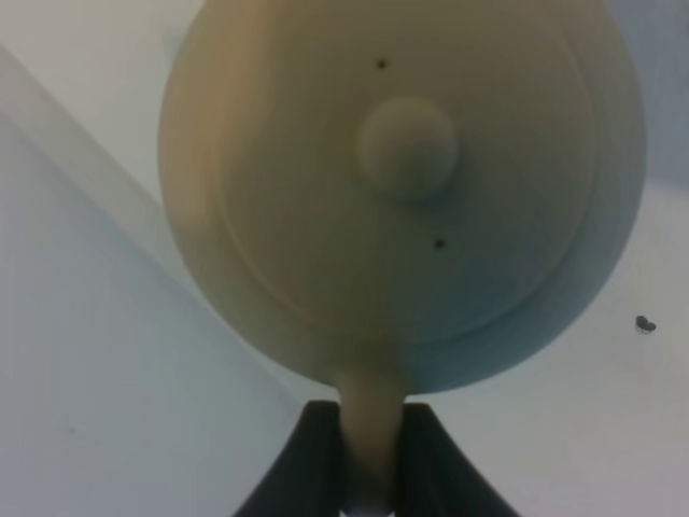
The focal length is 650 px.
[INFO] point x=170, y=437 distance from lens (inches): 13
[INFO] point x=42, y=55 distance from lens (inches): 10
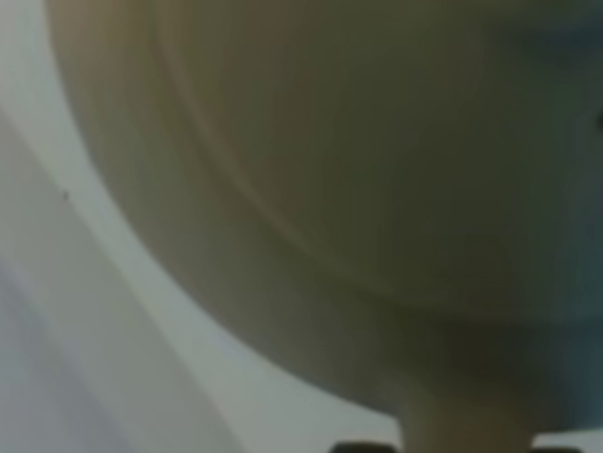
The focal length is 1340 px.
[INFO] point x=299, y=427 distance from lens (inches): 13
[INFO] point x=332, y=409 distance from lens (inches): 13
